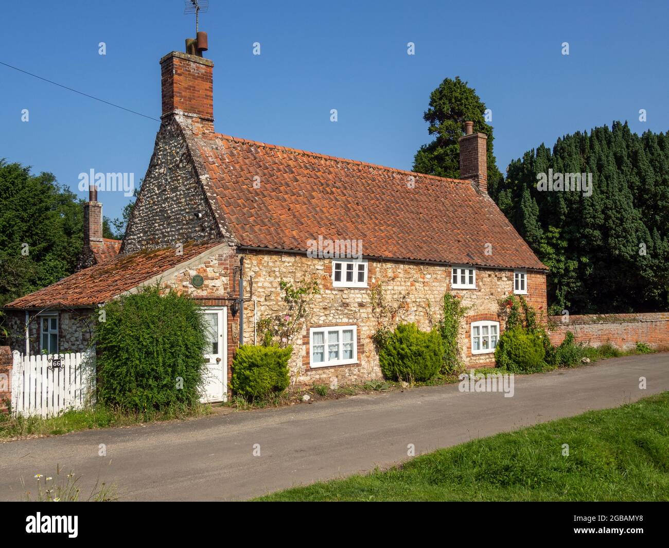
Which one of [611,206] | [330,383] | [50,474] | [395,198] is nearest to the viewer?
[50,474]

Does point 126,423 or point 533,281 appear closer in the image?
point 126,423

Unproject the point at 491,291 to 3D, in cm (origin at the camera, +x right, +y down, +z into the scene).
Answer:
(567, 63, 2189)

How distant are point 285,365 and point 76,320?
510cm

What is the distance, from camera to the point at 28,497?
7.28m

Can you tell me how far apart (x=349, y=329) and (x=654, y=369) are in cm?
1139

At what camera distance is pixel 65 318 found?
14.7 m

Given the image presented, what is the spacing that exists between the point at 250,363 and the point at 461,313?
8563 millimetres

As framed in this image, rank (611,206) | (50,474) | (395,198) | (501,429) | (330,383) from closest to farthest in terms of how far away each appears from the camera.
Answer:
1. (50,474)
2. (501,429)
3. (330,383)
4. (395,198)
5. (611,206)

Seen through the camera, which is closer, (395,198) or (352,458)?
(352,458)

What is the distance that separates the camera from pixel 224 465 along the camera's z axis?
9266mm

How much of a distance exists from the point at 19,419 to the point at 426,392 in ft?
33.7

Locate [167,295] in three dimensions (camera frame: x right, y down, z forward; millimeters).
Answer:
(-3726, 471, 13500)

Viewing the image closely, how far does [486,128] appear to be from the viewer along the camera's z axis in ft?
132

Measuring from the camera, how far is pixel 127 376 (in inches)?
496

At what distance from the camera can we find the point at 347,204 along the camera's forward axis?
1983 cm

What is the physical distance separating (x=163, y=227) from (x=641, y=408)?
43.7 feet

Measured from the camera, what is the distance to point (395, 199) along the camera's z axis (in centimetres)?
2198

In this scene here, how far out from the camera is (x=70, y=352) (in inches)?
556

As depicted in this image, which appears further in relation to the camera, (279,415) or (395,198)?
(395,198)

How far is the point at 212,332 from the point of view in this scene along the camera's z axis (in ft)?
48.9

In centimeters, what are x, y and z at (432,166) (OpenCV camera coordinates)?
(631, -696, 3912)

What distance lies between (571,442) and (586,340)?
16.9 meters
